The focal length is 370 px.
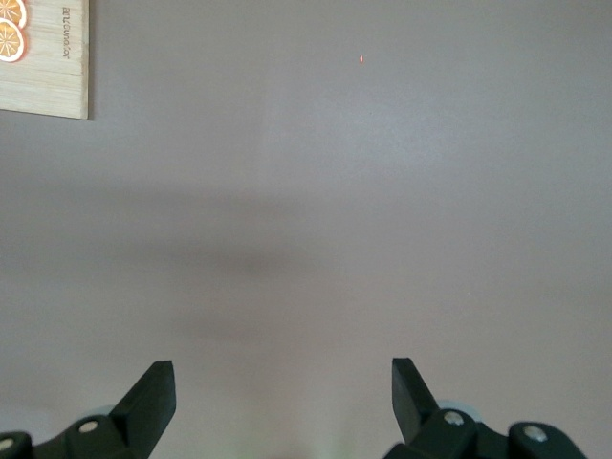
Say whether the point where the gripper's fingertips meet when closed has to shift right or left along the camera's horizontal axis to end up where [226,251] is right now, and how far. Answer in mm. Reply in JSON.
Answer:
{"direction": "left", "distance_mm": 126}

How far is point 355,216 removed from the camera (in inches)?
23.59

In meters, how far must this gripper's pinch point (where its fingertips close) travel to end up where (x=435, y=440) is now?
0.08

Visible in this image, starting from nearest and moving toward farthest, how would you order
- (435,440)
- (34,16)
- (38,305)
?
(435,440)
(34,16)
(38,305)

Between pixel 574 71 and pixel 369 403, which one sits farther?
pixel 369 403

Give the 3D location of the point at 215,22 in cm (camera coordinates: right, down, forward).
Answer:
(-13.9, -31.2, 55.0)

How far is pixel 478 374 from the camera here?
645 mm

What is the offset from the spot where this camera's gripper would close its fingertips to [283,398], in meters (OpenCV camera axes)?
(-0.034, 0.241, 0.500)

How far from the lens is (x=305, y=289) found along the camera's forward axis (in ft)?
2.05

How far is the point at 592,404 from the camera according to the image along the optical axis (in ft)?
2.13

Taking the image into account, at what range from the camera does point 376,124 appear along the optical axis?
0.57m

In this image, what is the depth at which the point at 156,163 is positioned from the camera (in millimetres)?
591

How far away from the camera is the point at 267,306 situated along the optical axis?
24.86 inches

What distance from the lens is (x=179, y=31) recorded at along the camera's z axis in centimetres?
55.3

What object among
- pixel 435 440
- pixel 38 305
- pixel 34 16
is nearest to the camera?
pixel 435 440

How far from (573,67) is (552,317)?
0.40 meters

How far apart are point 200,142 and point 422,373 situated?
21.31 inches

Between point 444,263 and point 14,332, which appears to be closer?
point 444,263

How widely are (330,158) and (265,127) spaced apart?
0.11m

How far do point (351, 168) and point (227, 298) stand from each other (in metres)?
0.30

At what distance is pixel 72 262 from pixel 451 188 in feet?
2.11

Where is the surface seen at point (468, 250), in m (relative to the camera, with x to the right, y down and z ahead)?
(0.262, 0.031, 0.604)

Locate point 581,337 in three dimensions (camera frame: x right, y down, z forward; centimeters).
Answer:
(46.8, 18.1, 62.7)

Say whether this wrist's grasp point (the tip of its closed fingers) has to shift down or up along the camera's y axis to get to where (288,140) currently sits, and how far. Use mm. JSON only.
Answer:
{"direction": "up", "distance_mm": 202}

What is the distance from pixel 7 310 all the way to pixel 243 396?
44.3cm

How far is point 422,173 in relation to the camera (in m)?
0.58
